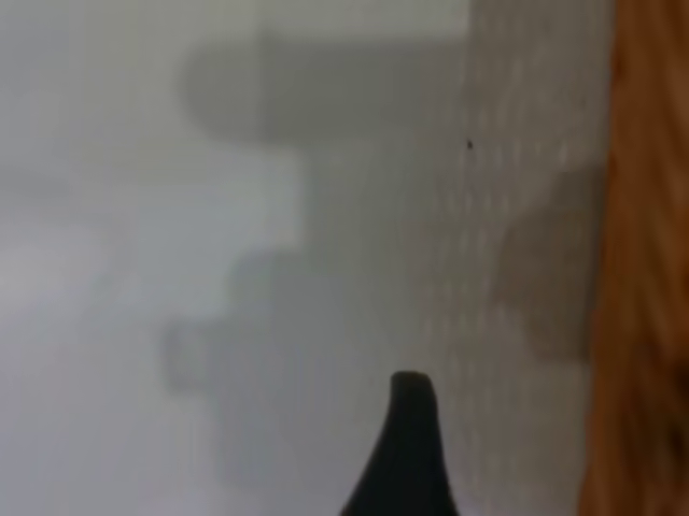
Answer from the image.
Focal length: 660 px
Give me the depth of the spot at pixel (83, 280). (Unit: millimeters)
Close to 207 millimetres.

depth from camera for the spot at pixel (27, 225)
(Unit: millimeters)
Somewhere near 204 millimetres.

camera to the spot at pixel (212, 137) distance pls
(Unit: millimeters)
Depth: 203 millimetres.

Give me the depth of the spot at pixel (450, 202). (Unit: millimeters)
I'd say 209 millimetres.

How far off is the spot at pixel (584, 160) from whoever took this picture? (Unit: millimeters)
Roughly 207 millimetres from the viewpoint.

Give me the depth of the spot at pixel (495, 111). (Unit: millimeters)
Estimated at 205 millimetres.

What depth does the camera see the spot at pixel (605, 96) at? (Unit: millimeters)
That's 204 millimetres.

